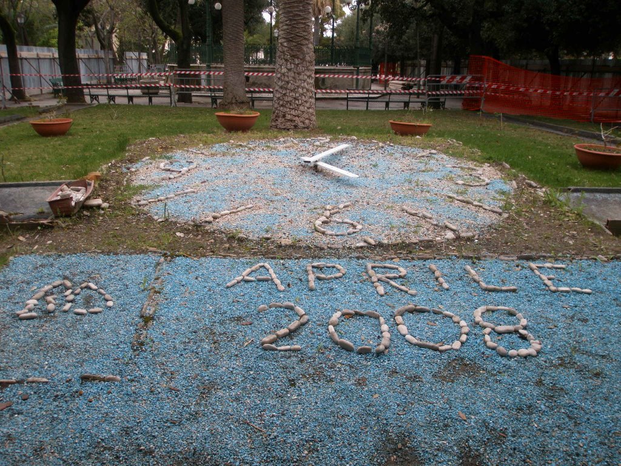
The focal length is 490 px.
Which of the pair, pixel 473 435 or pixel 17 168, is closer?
pixel 473 435

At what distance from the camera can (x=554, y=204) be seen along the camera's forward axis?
263 inches

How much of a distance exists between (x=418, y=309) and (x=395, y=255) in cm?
118

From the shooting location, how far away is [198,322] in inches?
145

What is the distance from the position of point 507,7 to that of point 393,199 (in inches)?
526

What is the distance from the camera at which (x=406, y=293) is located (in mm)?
4219

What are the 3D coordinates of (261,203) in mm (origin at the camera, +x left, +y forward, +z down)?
(643, 6371, -383)

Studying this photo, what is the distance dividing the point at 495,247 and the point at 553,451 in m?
3.01

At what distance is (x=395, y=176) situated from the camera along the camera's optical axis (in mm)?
7676

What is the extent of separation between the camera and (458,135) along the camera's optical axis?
1277 cm

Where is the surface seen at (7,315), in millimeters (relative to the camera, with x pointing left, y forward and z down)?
(2310, 3732, 627)

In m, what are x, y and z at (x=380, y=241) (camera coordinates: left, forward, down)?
(-0.77, 5.37, 0.10)

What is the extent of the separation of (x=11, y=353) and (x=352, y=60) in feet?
88.7

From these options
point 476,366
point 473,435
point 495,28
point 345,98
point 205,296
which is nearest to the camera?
point 473,435

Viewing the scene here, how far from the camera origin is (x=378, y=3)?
67.0ft

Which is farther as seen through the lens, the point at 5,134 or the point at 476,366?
the point at 5,134

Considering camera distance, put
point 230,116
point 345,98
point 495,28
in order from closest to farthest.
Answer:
point 230,116, point 495,28, point 345,98

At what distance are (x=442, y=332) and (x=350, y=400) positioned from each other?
1057 millimetres

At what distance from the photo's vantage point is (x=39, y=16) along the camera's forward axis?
132 feet

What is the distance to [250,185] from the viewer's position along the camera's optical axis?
23.0ft

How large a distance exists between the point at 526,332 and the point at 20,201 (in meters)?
5.81

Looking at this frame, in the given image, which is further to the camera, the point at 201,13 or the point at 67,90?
the point at 201,13

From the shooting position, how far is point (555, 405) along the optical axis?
2898mm
